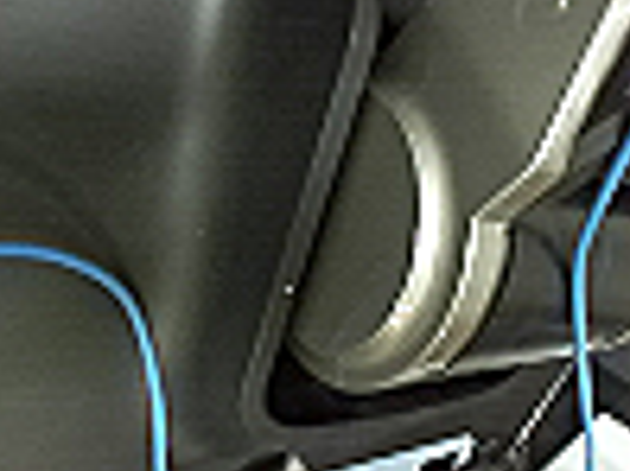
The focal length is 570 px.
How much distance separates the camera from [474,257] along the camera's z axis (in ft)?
0.568

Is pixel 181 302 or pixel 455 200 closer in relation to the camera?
pixel 455 200

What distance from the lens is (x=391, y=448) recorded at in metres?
0.330

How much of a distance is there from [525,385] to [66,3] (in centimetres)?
37.0

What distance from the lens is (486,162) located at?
0.553 ft

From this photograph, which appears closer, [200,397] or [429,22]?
[429,22]

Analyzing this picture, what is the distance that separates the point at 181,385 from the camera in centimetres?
23.0

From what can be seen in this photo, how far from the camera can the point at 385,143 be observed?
190 millimetres

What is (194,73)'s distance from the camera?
0.200 m

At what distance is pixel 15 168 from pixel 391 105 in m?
0.119

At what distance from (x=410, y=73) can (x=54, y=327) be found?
148mm

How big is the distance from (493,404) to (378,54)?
0.913ft

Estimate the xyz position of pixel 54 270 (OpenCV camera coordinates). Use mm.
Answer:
(-86, 12, 195)

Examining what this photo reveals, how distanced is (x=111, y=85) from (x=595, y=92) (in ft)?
0.480

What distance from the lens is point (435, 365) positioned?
0.195 metres

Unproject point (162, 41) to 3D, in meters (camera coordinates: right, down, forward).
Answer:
(-0.049, -0.063, 0.192)

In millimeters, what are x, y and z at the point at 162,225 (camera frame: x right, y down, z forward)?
(-55, -3, 211)

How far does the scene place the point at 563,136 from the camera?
0.157 meters

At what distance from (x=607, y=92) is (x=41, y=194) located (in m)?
0.172

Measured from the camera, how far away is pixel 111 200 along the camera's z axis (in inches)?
7.86

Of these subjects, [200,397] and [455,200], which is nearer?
[455,200]
